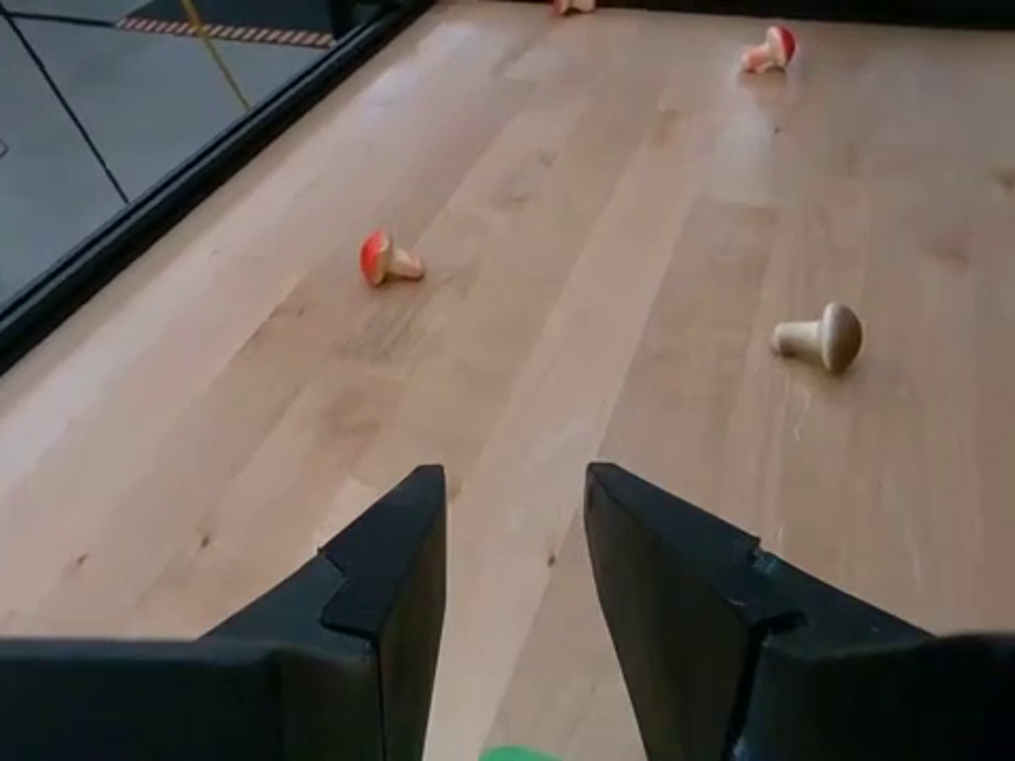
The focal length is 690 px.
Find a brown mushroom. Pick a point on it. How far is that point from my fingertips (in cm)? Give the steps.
Where the fingertips would meet: at (513, 507), depth ≈ 11.0 cm
Brown mushroom: at (821, 337), depth ≈ 29.7 cm
Forward = object depth - fingertip depth = 29.7 - 11.0 = 18.7 cm
Right of the fingertips ≈ 15.2 cm
Down from the fingertips ≈ -4.1 cm
Distance = √(forward² + right² + down²) = √(18.7² + 15.2² + (-4.1)²) = 24.4 cm
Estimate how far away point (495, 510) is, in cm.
27.5
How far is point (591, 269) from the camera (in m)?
0.370
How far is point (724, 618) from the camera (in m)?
0.063
